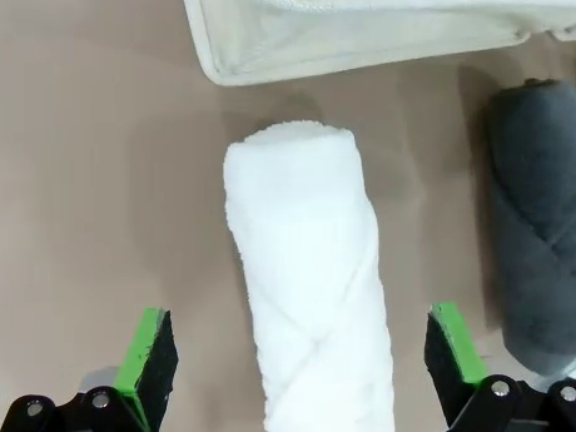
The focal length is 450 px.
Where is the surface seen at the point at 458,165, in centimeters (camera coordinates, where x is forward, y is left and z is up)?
(33.5, -13.3, 3.8)

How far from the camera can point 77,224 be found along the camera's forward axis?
265 millimetres

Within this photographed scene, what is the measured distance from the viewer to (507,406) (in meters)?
0.088

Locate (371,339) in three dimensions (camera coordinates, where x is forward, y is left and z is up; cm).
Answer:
(25.1, -4.7, -7.1)

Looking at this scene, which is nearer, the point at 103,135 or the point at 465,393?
the point at 465,393

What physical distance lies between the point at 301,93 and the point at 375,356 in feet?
0.573

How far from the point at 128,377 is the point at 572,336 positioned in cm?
31.1

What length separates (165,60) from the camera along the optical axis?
0.885 feet

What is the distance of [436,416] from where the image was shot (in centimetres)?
35.6

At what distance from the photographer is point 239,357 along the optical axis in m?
0.303

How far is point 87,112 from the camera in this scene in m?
0.260

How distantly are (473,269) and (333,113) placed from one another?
17.3 centimetres

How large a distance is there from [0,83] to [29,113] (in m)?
0.030

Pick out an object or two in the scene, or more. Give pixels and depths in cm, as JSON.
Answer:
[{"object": "white towel", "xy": [307, 319], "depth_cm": 23.4}]

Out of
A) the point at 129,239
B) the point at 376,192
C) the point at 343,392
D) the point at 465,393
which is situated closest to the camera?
the point at 465,393

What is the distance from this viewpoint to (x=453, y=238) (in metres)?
0.340

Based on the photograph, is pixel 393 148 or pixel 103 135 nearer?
pixel 103 135

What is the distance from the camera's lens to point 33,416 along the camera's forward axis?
8.4 centimetres
